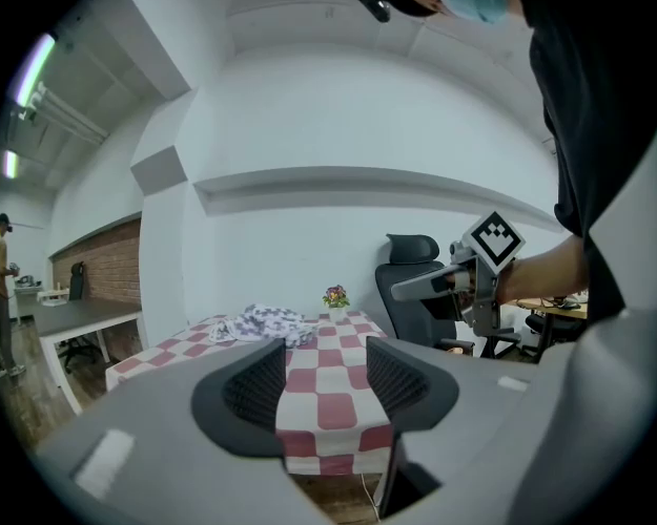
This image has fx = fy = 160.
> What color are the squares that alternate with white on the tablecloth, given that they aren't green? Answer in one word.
Red
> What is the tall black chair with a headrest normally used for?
It is normally used for sitting at a desk.
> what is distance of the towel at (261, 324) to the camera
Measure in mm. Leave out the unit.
517
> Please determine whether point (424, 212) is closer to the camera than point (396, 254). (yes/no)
no
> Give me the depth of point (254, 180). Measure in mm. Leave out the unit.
757
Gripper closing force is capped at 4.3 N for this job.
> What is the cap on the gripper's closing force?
4.3 N
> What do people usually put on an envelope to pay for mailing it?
A postage stamp
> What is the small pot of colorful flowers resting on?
The flower pot is on the table with the checkered cloth.
